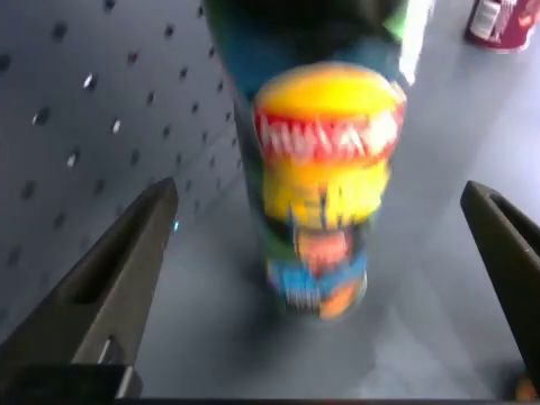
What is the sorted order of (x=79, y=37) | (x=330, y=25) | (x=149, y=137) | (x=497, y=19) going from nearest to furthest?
(x=330, y=25) < (x=79, y=37) < (x=149, y=137) < (x=497, y=19)

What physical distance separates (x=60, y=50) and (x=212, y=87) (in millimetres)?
103

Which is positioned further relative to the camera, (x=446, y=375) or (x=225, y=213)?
(x=225, y=213)

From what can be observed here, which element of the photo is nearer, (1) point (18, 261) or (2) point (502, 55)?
(1) point (18, 261)

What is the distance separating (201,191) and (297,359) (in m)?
0.14

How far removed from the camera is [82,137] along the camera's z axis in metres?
0.21

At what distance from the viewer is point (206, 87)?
10.21 inches

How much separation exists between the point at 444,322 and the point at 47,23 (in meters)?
0.25

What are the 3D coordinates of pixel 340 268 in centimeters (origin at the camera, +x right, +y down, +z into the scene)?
(3.4, 3.2, 17.5)

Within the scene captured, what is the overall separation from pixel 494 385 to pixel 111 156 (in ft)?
0.82

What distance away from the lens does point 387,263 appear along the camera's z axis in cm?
24.1

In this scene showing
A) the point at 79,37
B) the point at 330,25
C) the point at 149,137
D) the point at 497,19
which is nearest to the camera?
the point at 330,25

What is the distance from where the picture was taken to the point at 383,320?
0.22 meters

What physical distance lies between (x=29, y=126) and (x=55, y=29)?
0.154 feet

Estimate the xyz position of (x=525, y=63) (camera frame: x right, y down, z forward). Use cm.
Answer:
(25.7, -14.0, 35.1)

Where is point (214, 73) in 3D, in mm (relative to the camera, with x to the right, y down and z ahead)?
(-37, -89, 259)

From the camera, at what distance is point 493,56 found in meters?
0.36

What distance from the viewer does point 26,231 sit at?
0.663ft

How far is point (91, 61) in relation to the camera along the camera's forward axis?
19.3cm

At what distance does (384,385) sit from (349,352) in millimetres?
25

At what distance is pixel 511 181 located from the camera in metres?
0.27

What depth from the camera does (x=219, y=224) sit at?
0.29m

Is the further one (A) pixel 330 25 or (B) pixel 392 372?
(B) pixel 392 372
